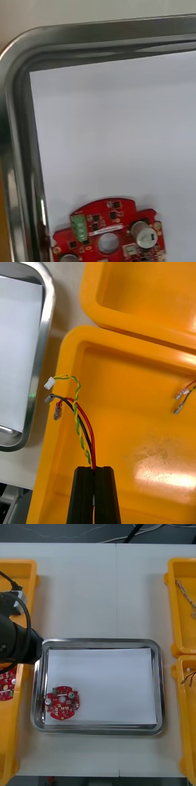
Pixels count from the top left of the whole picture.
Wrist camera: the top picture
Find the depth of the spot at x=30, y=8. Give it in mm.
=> 217 millimetres.
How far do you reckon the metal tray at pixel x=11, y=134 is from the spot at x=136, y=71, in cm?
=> 10.4 centimetres.
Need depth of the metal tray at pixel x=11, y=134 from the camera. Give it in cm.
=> 20.7 centimetres.
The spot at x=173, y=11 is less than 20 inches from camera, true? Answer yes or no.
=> Yes.
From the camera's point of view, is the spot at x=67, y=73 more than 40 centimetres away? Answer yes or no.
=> No.
